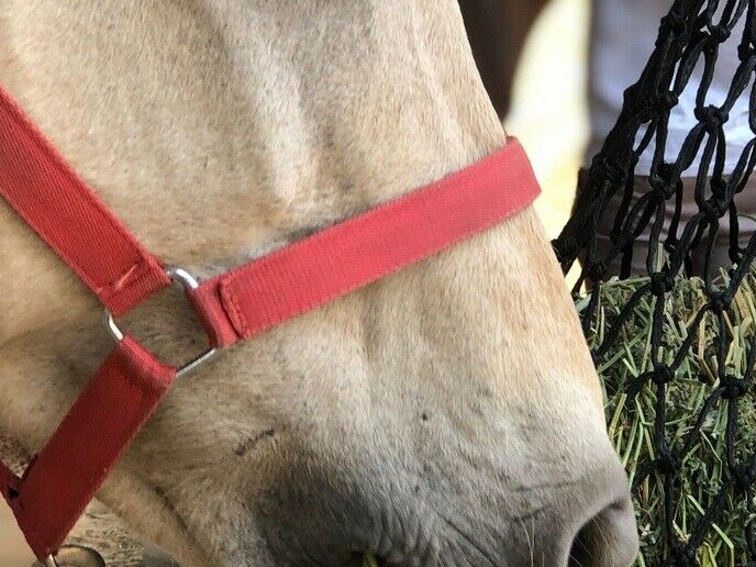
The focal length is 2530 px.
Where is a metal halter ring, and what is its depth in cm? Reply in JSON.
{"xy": [187, 289], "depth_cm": 116.2}
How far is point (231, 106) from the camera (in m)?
1.17
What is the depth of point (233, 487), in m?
1.19
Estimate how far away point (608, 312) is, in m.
1.32
